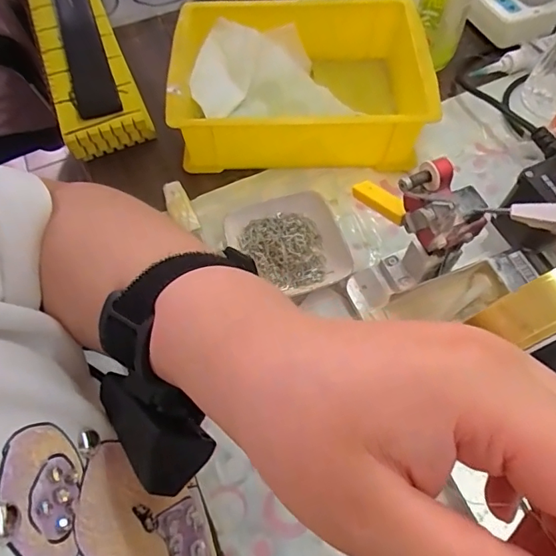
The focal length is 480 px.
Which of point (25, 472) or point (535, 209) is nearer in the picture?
point (25, 472)

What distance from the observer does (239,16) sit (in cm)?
49.7

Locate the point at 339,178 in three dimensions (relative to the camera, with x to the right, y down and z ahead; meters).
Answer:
(0.059, -0.098, 0.463)

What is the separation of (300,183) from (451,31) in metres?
0.237

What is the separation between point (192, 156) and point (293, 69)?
0.548 feet

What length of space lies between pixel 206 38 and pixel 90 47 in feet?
0.430

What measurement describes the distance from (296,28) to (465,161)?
235mm

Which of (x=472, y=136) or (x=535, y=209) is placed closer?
(x=535, y=209)

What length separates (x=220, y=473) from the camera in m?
0.355

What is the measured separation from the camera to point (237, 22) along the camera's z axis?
0.498 m

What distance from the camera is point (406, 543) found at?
11.1 centimetres

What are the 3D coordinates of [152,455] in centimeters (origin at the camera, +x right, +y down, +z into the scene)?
(-5.5, 7.8, 21.1)

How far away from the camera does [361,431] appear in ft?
0.391

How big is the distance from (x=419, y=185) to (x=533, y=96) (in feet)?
1.009

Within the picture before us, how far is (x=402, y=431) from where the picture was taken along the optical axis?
0.388 ft

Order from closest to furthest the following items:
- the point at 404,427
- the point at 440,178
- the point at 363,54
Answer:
1. the point at 404,427
2. the point at 440,178
3. the point at 363,54

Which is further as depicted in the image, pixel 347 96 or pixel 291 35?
pixel 347 96

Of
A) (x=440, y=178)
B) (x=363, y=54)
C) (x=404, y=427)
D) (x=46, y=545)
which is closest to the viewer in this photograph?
(x=404, y=427)

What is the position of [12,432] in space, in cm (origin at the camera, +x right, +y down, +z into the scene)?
(-11.0, 6.4, 19.6)

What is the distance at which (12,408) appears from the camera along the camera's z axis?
20.1 centimetres

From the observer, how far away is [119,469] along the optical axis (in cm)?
25.2

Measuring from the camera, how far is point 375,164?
0.476 metres

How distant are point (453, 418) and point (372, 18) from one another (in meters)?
0.512
